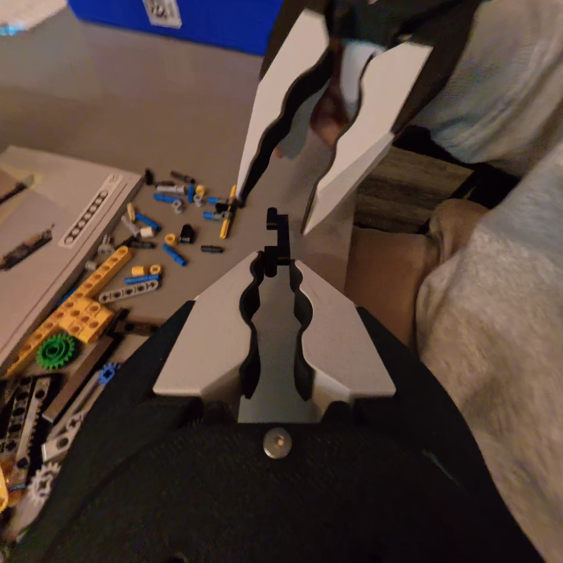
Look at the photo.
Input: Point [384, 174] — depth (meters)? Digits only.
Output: 1.256
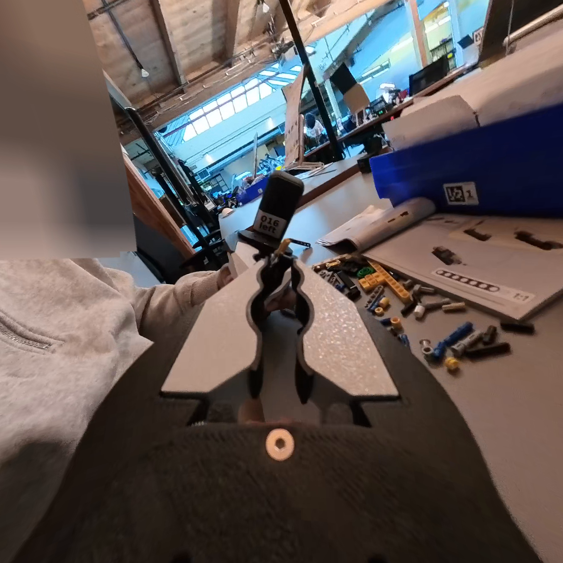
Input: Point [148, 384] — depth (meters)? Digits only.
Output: 0.065
